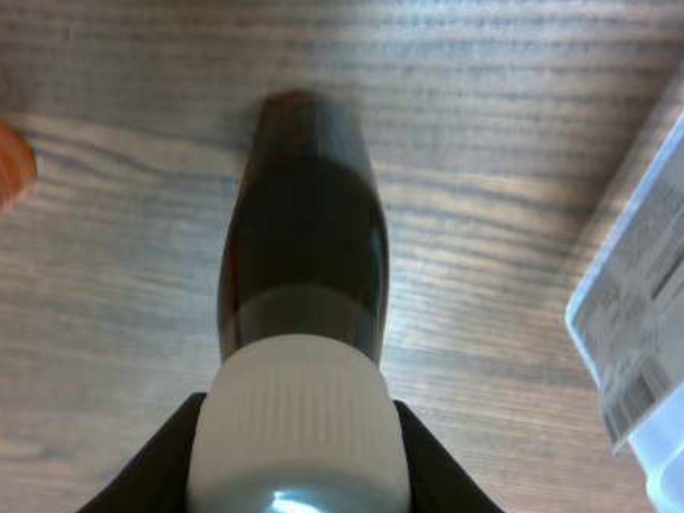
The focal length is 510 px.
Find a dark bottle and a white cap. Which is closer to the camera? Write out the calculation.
Dark bottle: at (304, 268), depth ~ 9.0 cm
White cap: at (298, 457), depth ~ 5.8 cm
Compare the depths: 5.8 < 9.0
Closer to the camera: white cap
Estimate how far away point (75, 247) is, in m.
0.177
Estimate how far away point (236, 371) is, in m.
0.072
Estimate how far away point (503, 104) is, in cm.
14.6
